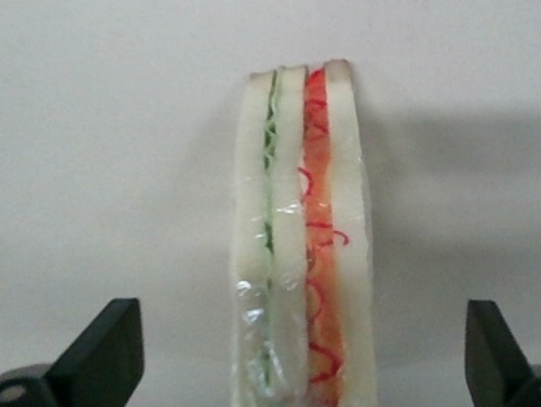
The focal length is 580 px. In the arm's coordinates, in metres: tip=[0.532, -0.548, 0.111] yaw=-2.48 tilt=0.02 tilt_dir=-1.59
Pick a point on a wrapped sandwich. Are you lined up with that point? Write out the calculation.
Wrapped sandwich: pixel (302, 250)
Spot straight below the gripper: (314, 265)
Offset right in the image ≈ -0.004 m
Offset up in the image ≈ 0.005 m
Image right, in the arm's axes = (cos(yaw), sin(yaw)) = (cos(-2.48), sin(-2.48)) = (-0.789, -0.614)
Image up, in the arm's axes = (-sin(yaw), cos(yaw)) = (0.614, -0.789)
Move = offset right * image right + offset up * image up = -0.004 * (-0.789, -0.614) + 0.005 * (0.614, -0.789) = (0.006, -0.001) m
New position = tip + move = (0.532, -0.548) + (0.006, -0.001) = (0.538, -0.549) m
Length of the move = sqrt(0.006^2 + (-0.001)^2) = 0.006 m
Lined up (within 0.02 m)? 0.006 < 0.02, so yes
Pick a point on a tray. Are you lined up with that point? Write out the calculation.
Tray: pixel (67, 135)
Spot straight below the gripper: (314, 265)
Offset right in the image ≈ -0.116 m
Offset up in the image ≈ 0.035 m
Image right, in the arm's axes = (cos(yaw), sin(yaw)) = (cos(-2.48), sin(-2.48)) = (-0.789, -0.614)
Image up, in the arm's axes = (-sin(yaw), cos(yaw)) = (0.614, -0.789)
Move = offset right * image right + offset up * image up = -0.116 * (-0.789, -0.614) + 0.035 * (0.614, -0.789) = (0.113, 0.044) m
New position = tip + move = (0.532, -0.548) + (0.113, 0.044) = (0.645, -0.504) m
Length of the move = sqrt(0.113^2 + 0.044^2) = 0.121 m
Lined up (within 0.02 m)? 0.121 >= 0.02, so no
